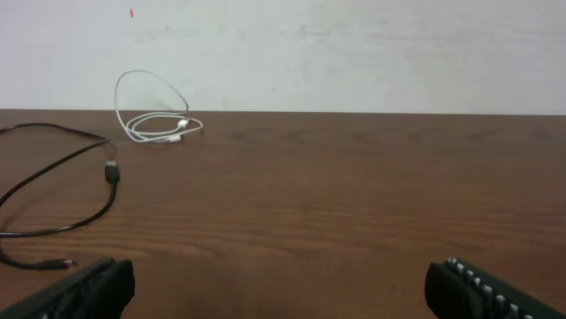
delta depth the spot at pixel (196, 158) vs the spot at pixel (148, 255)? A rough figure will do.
15 cm.
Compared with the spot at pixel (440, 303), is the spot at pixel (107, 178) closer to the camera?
No.
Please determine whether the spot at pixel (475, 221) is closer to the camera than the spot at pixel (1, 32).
Yes.
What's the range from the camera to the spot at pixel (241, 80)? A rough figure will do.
59 cm.
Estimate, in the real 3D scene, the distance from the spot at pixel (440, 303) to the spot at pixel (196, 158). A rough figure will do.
42 cm.
